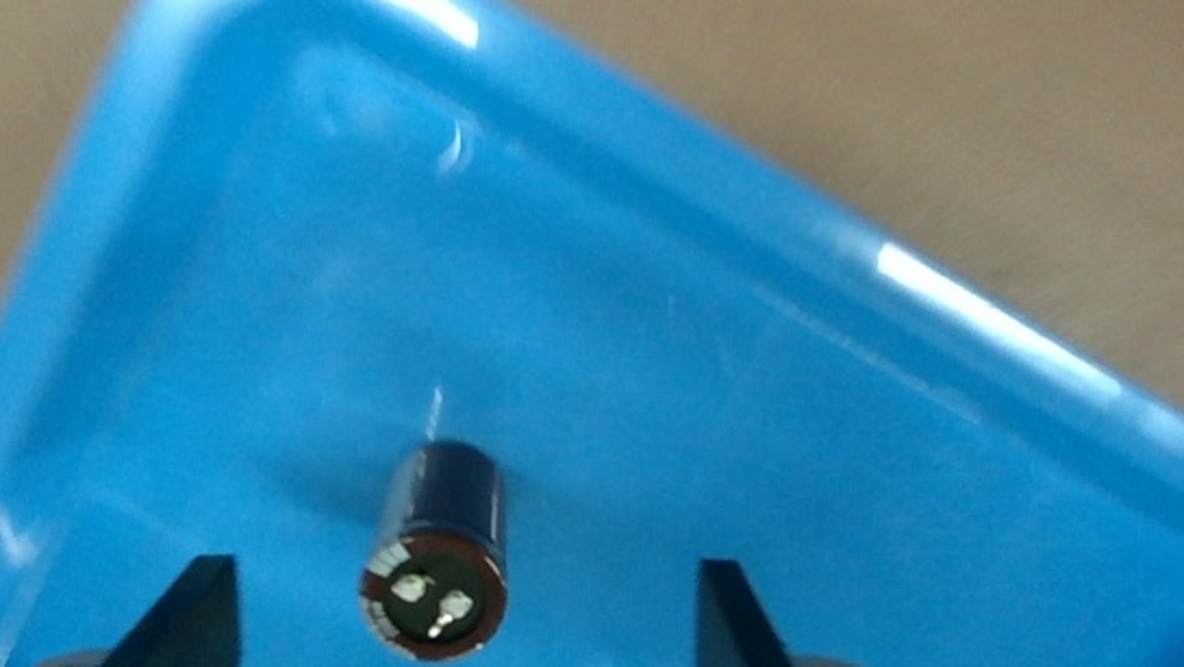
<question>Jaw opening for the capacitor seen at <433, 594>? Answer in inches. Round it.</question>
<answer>About 1 inch</answer>
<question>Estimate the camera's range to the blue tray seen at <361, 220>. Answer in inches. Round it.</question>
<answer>About 8 inches</answer>
